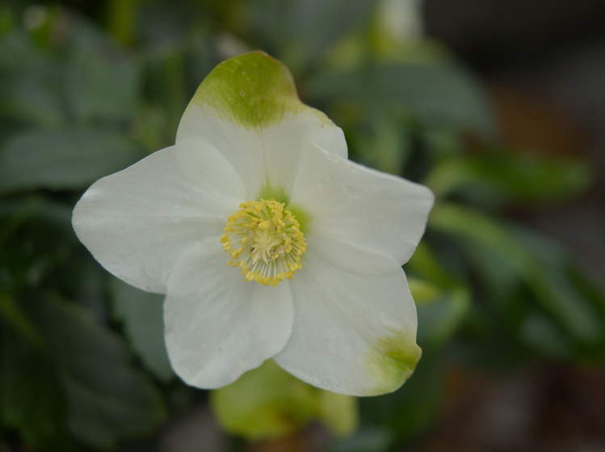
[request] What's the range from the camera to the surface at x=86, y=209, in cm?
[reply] The depth is 13.3 cm.
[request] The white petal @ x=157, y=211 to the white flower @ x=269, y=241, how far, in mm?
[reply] They're about 23 mm apart.
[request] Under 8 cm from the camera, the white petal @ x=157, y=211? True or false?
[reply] False.
